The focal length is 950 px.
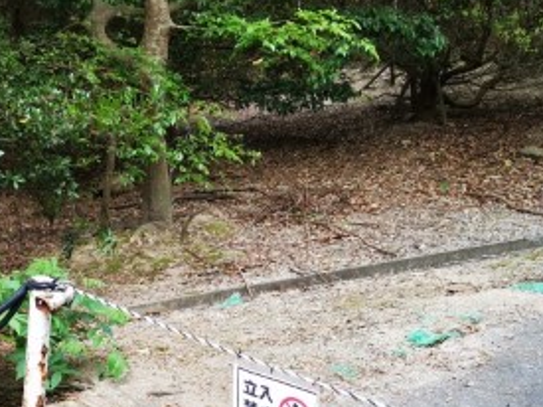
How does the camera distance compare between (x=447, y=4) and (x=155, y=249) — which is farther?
(x=447, y=4)

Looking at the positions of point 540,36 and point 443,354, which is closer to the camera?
point 443,354

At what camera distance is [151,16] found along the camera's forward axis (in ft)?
35.2

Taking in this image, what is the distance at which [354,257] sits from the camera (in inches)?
409

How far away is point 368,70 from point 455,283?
10852mm

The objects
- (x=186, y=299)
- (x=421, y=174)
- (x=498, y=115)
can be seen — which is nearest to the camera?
(x=186, y=299)

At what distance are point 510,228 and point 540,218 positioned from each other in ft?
2.00

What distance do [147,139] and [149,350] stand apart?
2.72m

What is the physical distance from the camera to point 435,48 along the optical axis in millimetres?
14341

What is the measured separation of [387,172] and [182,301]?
6475mm

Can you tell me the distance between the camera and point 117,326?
25.3ft

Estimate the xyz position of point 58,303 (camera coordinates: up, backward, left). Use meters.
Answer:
(-0.45, -4.21, 0.97)

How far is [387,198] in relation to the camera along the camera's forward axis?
1332cm

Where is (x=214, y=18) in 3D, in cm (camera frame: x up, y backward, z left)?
(202, -1059, 65)

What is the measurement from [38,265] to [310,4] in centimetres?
840

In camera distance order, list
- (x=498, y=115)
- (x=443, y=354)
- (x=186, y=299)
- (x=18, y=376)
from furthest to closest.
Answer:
(x=498, y=115), (x=186, y=299), (x=443, y=354), (x=18, y=376)

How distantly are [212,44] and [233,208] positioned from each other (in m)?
2.50

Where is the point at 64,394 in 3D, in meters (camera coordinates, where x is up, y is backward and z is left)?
(-1.20, -5.78, 1.30)

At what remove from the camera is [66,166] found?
7653 millimetres

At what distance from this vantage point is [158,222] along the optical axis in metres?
11.3

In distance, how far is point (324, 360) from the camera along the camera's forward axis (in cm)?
673

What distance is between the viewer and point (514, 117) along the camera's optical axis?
58.3 ft

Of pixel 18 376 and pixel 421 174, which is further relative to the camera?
pixel 421 174
